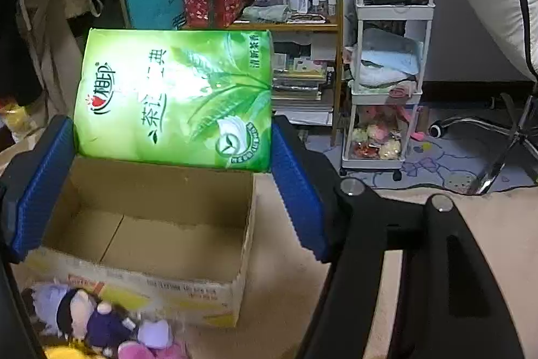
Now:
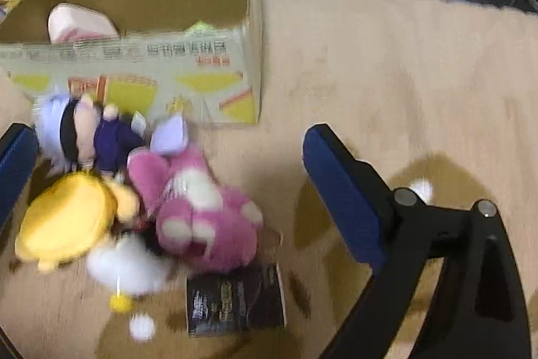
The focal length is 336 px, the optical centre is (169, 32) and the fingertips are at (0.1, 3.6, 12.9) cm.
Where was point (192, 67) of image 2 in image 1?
[184, 296]
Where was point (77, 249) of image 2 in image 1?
out of view
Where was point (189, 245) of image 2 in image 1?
out of view
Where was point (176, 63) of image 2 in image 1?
[170, 293]
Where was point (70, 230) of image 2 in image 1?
out of view
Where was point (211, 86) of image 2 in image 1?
[199, 307]
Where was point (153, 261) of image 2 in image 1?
out of view
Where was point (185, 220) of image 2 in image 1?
out of view
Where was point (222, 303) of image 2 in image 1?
out of view
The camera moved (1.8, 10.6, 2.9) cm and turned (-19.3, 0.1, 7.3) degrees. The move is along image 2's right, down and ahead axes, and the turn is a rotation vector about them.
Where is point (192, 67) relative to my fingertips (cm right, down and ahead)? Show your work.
In image 1: (184, 296)
Lens distortion: too large to triangulate
Depth by eye ≈ 24.0 cm
Right of the camera = (x - centre x) · depth / focal length = (192 - 169) · 24.0 / 336 = 1.6 cm
Down from the camera = (y - centre y) · depth / focal length = (67 - 32) · 24.0 / 336 = 2.5 cm
Offset = (right, down, depth) - fingertips = (1.6, 2.5, 24.0) - (0.1, 3.6, 12.9) = (1.5, -1.1, 11.1) cm
Between the fingers? no
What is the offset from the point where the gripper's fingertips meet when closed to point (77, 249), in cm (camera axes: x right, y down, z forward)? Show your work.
In image 1: out of view, so can't triangulate
Depth by eye ≈ 20.1 cm
Right of the camera ≈ -6.8 cm
Down from the camera ≈ 15.9 cm
Offset = (right, down, depth) - fingertips = (-6.8, 15.9, 20.1) - (0.1, 3.6, 12.9) = (-6.9, 12.3, 7.2) cm
Between the fingers? no
